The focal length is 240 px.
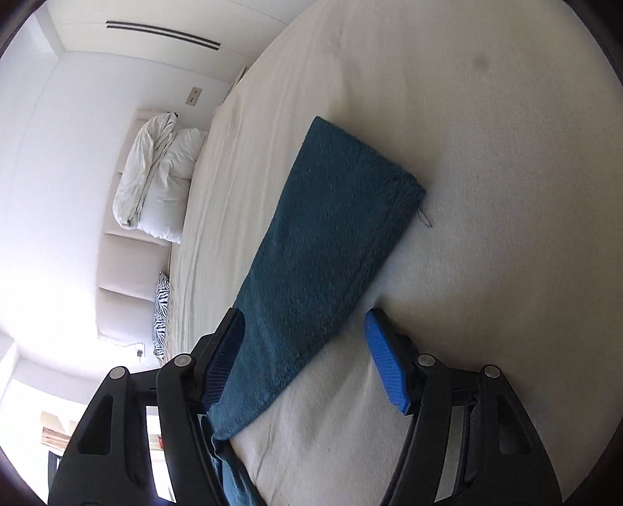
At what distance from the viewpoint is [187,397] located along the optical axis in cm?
5.4

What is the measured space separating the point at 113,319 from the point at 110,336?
190 millimetres

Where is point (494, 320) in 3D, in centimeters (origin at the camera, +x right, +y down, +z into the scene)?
(6.8, 2.6, 6.3)

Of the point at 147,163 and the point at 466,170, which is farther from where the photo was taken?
the point at 147,163

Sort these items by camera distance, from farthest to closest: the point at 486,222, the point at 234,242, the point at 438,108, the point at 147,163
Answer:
1. the point at 147,163
2. the point at 234,242
3. the point at 438,108
4. the point at 486,222

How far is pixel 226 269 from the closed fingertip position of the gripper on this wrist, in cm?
18.4

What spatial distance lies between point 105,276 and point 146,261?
39.6 cm

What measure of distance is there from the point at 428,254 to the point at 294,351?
3.54 inches

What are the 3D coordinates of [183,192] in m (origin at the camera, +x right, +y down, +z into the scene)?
(-0.569, -0.269, 1.012)

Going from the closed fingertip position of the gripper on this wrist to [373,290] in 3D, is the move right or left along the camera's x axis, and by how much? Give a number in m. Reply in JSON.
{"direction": "right", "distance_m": 0.030}

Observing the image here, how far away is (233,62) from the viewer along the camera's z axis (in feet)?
4.29

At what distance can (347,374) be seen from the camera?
0.12 metres

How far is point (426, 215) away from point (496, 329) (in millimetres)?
54

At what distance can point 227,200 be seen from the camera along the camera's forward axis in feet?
1.13

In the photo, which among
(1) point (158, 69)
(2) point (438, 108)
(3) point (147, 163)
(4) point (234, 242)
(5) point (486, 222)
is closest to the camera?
(5) point (486, 222)

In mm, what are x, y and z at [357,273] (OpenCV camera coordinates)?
(24, 11, 107)

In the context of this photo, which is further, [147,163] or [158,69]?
[158,69]

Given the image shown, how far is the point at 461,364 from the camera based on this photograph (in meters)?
0.07

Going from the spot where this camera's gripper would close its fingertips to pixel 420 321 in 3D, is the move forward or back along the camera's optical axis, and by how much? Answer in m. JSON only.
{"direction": "back", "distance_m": 0.045}

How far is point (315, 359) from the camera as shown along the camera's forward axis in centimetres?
12.2

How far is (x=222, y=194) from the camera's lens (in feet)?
1.23

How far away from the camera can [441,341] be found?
2.98 inches

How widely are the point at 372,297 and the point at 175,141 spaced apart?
1181 millimetres

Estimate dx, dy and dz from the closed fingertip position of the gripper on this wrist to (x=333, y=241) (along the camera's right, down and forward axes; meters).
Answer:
(0.013, -0.040, -0.012)

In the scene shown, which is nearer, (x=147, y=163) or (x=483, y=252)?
(x=483, y=252)

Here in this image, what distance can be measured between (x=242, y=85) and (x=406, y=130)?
62.5 centimetres

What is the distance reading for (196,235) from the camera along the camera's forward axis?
54.1cm
